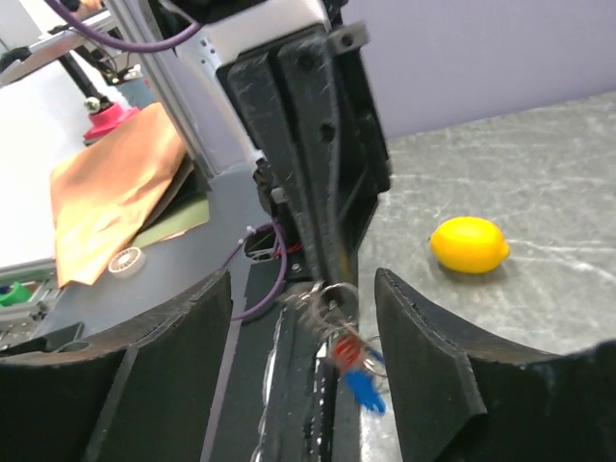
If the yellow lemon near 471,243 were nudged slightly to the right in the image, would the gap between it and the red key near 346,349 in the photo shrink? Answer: No
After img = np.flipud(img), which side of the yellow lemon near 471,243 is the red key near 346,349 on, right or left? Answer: Left
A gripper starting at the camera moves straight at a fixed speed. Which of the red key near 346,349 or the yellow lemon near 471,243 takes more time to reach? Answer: The yellow lemon
